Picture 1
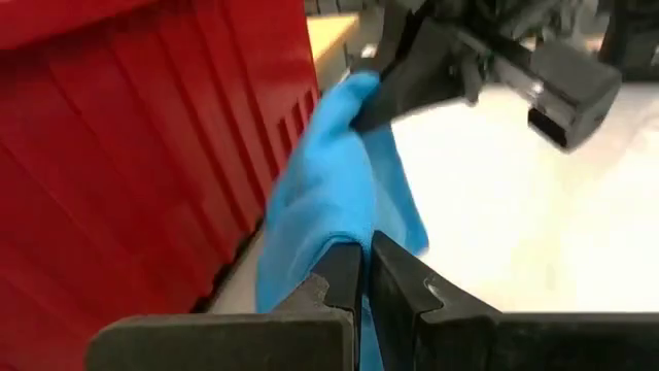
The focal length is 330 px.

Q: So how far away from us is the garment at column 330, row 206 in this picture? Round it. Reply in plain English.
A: Relative to the camera, the garment at column 330, row 206 sits at a depth of 10 cm.
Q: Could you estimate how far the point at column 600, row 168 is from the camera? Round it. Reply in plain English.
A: The point at column 600, row 168 sits 32 cm from the camera.
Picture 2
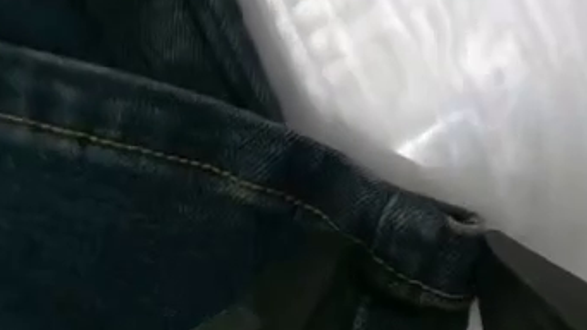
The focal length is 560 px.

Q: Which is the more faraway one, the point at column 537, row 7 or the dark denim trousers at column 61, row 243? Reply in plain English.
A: Comparing the dark denim trousers at column 61, row 243 and the point at column 537, row 7, the more distant object is the dark denim trousers at column 61, row 243.
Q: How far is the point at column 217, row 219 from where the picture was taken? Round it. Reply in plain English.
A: Looking through the camera, the point at column 217, row 219 is about 12 cm away.
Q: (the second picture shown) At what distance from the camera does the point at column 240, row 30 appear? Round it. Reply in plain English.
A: Along the camera's viewing axis, the point at column 240, row 30 is 13 cm out.
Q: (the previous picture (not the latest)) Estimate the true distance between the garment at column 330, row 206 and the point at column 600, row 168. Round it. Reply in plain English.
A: In the real scene, the garment at column 330, row 206 and the point at column 600, row 168 are separated by 35 cm, point to point.
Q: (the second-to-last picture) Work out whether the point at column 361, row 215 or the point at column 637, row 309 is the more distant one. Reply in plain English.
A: As for the point at column 361, row 215 and the point at column 637, row 309, the farther away is the point at column 637, row 309.
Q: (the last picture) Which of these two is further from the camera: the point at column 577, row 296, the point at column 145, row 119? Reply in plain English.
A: For the point at column 577, row 296 versus the point at column 145, row 119, the deeper object is the point at column 145, row 119.
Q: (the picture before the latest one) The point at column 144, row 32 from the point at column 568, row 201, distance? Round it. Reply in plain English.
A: The vector from the point at column 144, row 32 to the point at column 568, row 201 has a length of 35 cm.
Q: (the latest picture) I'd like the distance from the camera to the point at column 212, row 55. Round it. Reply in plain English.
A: The estimated depth of the point at column 212, row 55 from the camera is 12 cm.
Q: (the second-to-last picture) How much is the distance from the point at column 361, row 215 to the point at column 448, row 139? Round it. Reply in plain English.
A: In the real scene, the point at column 361, row 215 and the point at column 448, row 139 are separated by 34 cm, point to point.
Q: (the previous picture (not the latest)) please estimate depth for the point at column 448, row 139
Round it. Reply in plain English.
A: The point at column 448, row 139 has a depth from the camera of 40 cm.
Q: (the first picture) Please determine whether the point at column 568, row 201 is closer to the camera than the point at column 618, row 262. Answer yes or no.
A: No
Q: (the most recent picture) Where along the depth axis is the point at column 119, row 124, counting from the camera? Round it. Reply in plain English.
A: The scene depth at the point at column 119, row 124 is 12 cm.
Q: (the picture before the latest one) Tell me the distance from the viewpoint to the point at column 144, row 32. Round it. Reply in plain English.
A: The camera is separated from the point at column 144, row 32 by 17 cm.
